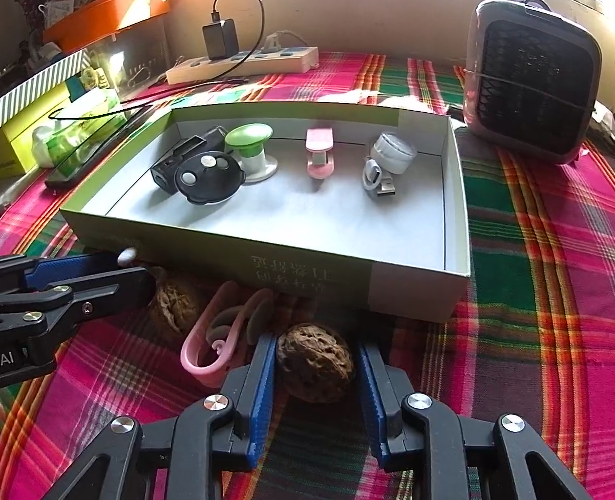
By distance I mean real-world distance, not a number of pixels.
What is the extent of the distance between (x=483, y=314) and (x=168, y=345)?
0.152m

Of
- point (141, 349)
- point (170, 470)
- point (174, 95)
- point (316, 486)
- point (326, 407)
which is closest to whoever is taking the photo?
point (170, 470)

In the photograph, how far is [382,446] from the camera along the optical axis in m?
0.066

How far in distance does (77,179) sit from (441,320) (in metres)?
0.345

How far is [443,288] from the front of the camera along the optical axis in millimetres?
112

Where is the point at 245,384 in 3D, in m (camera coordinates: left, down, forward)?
(0.018, 0.040, 0.086)

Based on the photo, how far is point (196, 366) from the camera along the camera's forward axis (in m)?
0.112

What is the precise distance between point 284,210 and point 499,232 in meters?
0.132

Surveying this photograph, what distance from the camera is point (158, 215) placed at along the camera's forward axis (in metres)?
0.200

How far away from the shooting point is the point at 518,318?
127mm

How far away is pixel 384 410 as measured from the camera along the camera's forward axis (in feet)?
0.239

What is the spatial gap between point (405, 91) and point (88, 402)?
1.320 feet

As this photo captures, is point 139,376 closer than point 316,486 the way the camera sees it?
No

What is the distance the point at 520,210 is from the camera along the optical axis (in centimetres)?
17.7

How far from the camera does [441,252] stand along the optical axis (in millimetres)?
156

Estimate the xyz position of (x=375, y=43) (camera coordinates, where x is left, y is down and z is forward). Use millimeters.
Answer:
(-118, -366, 462)

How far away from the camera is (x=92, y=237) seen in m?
0.173

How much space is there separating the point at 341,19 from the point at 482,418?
0.591m

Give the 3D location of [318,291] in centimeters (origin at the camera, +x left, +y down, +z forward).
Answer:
(-0.5, 1.8, 13.6)

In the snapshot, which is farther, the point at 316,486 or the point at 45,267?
the point at 45,267

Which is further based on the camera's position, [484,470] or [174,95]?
[174,95]

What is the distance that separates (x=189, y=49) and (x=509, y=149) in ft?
2.101

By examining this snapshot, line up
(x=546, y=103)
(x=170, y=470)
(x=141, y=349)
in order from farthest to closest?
(x=546, y=103), (x=141, y=349), (x=170, y=470)
